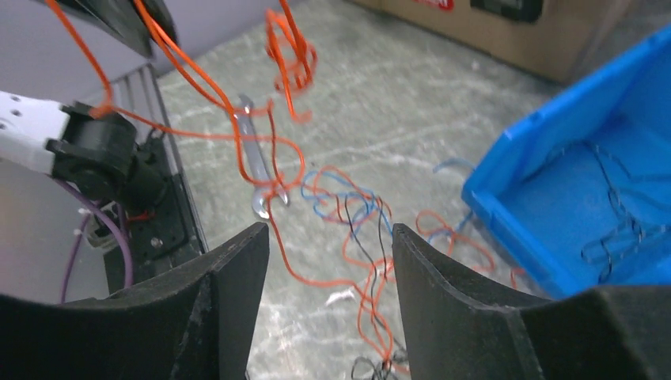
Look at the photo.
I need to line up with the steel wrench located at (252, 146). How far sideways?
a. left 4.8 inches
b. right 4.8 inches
a.
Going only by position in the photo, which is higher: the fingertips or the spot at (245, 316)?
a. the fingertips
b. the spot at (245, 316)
a.
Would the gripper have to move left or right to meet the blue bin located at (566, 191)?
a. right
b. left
a.
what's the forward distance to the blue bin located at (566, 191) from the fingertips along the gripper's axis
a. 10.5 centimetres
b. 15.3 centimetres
b.
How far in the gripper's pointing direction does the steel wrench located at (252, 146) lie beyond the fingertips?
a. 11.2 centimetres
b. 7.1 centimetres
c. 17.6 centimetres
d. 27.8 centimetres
d.
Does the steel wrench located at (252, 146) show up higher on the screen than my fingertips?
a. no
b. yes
b.
